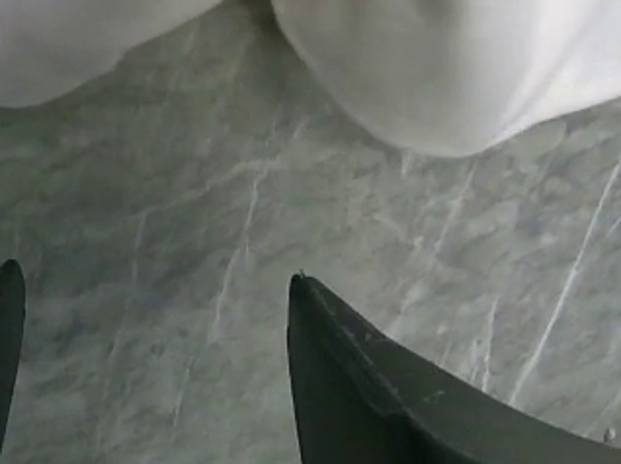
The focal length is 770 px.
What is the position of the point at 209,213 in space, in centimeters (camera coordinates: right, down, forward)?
(-2.6, -0.5, 19.8)

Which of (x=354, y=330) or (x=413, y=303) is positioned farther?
(x=413, y=303)

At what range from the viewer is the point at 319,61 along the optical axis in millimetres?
185

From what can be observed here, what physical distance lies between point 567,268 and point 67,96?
21.2 centimetres

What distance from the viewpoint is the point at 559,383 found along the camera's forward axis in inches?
12.90

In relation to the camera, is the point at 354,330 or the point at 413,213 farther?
the point at 413,213

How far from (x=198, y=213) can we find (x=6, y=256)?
5.1cm

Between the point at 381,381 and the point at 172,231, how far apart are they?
0.108m

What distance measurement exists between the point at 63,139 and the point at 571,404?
252mm

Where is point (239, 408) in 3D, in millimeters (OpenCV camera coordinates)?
(-21, 51, 224)

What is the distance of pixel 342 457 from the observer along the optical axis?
0.335 ft

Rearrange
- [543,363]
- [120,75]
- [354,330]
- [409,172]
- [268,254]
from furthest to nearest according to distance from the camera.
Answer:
[543,363] > [409,172] > [268,254] > [120,75] > [354,330]

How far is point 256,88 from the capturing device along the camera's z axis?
19.7cm

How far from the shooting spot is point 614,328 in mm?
343

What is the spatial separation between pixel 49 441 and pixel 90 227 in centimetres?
5.6

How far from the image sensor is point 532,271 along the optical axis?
0.295 meters

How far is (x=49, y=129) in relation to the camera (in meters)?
0.164

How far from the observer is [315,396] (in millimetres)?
122

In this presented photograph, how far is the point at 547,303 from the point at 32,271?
0.672ft

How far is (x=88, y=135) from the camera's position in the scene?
6.72 inches

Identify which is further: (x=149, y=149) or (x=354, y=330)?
(x=149, y=149)

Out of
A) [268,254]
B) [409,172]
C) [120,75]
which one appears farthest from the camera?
[409,172]

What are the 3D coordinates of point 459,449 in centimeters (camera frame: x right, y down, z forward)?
(1.3, 2.0, 7.3)
